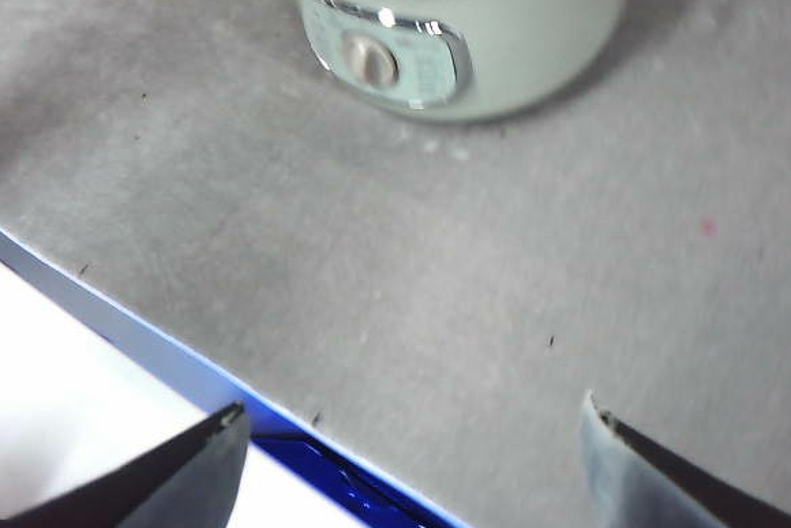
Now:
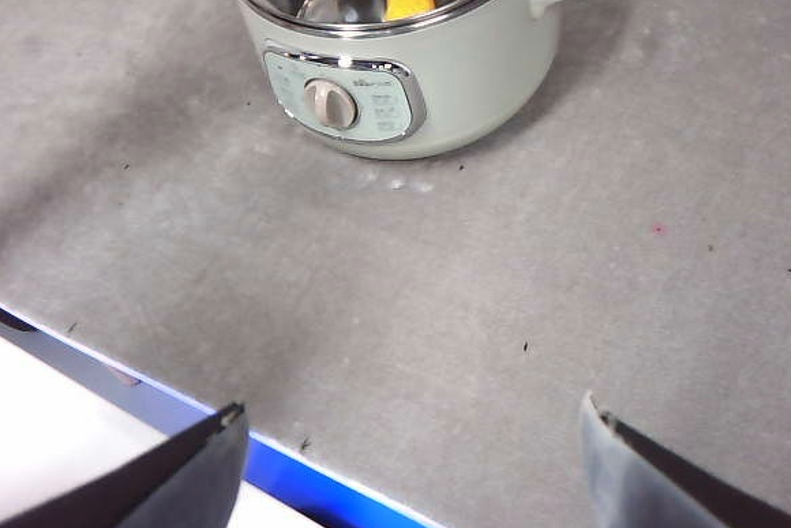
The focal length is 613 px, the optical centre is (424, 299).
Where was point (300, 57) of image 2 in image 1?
[340, 8]
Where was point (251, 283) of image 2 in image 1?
[271, 240]
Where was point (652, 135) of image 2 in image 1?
[713, 119]
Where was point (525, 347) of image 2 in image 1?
[551, 341]
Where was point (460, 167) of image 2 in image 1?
[501, 134]
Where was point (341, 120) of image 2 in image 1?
[379, 78]
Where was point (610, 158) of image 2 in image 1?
[664, 141]
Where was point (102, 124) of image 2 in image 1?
[120, 44]
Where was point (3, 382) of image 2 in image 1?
[12, 319]
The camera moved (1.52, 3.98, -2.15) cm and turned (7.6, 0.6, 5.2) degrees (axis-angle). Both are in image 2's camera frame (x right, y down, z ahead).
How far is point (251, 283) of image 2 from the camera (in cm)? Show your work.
Same point in image 1: (271, 240)
Lens distortion: small
Without the rotation = (271, 240) rotated by (-7.6, -0.6, -5.2) degrees = (264, 336)
Shift in y = 336 - 283 = 53 px
Pixels from centre = 336 - 299 = 37 px
Depth = (focal length * move down - pixels from centre * move ahead) / shift = (613 * 3.98 - 37 * (-2.15)) / 53 = (2439.74 - (-79.55)) / 53 = 2519.29 / 53 = 47.5 cm
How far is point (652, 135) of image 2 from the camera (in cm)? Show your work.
Same point in image 1: (713, 119)
Lens distortion: small
Without the rotation = (713, 119) rotated by (-7.6, -0.6, -5.2) degrees = (683, 181)
Shift in y = 181 - 135 = 46 px
Pixels from centre = 181 - 299 = -118 px
Depth = (focal length * move down - pixels from centre * move ahead) / shift = (613 * 3.98 - (-118) * (-2.15)) / 46 = (2439.74 - 253.7) / 46 = 2186.04 / 46 = 47.5 cm
